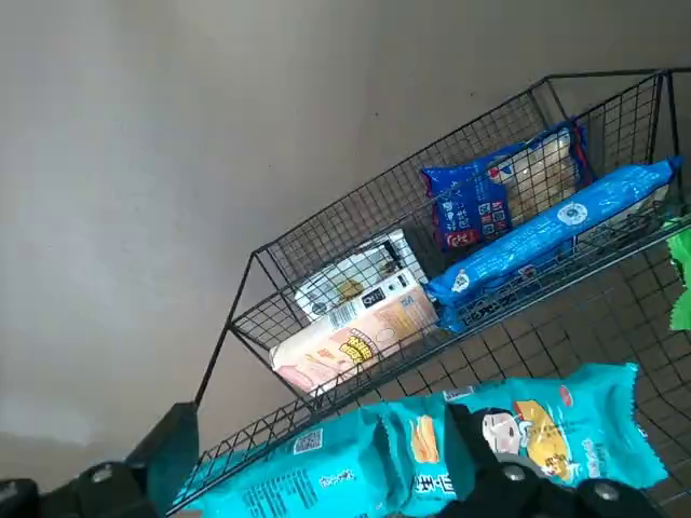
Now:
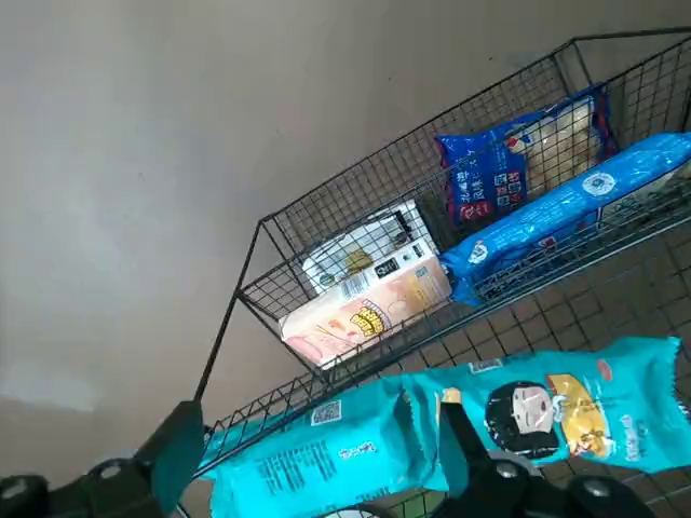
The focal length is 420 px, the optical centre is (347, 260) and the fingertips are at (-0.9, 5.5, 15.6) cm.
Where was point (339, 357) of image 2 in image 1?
[320, 387]
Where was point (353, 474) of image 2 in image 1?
[333, 501]
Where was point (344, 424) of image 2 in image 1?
[324, 452]
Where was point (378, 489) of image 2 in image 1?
[358, 515]
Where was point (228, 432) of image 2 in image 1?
[214, 462]
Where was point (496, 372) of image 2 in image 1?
[467, 400]
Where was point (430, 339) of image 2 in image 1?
[406, 367]
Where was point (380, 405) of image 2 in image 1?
[358, 433]
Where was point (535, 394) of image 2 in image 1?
[504, 420]
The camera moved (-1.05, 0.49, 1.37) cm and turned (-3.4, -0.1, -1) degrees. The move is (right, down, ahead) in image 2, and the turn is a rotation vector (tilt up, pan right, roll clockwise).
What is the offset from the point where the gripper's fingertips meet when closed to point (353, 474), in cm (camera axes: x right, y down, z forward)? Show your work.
Same point in image 1: (333, 501)
Lens distortion: small
Corrected for the turn = (333, 501) rotated by (3.4, 0.1, 1) degrees = (330, 469)
Disparity in x = 330 - 353 = -23 px
Pixels from centre = 330 - 347 = -17 px
Depth = (focal length × move right - pixels from centre × move ahead) / disparity = (420 × (-1.05) - (-17) × 1.37) / (-23) = (-441 - (-23.29)) / (-23) = -417.71 / (-23) = 18.2 cm
Right of the camera = (x - centre x) × depth / focal length = (353 - 347) × 18.2 / 420 = 0.3 cm
Down from the camera = (y - centre y) × depth / focal length = (474 - 260) × 18.2 / 420 = 9.3 cm
From the fingertips = (right, down, depth) - fingertips = (0.3, 9.3, 18.2) - (-0.9, 5.5, 15.6) = (1.2, 3.8, 2.6) cm
Between the fingers? no
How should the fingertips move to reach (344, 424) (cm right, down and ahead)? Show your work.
Same point in image 1: (324, 452)
Lens distortion: small
Corrected for the turn = (324, 452) rotated by (3.4, 0.1, 1) degrees = (322, 422)
Disparity in x = 322 - 344 = -22 px
Pixels from centre = 322 - 347 = -25 px
Depth = (focal length × move right - pixels from centre × move ahead) / disparity = (420 × (-1.05) - (-25) × 1.37) / (-22) = (-441 - (-34.25)) / (-22) = -406.75 / (-22) = 18.5 cm
Right of the camera = (x - centre x) × depth / focal length = (344 - 347) × 18.5 / 420 = -0.1 cm
Down from the camera = (y - centre y) × depth / focal length = (424 - 260) × 18.5 / 420 = 7.2 cm
From the fingertips = (right, down, depth) - fingertips = (-0.1, 7.2, 18.5) - (-0.9, 5.5, 15.6) = (0.8, 1.7, 2.9) cm
Between the fingers? no
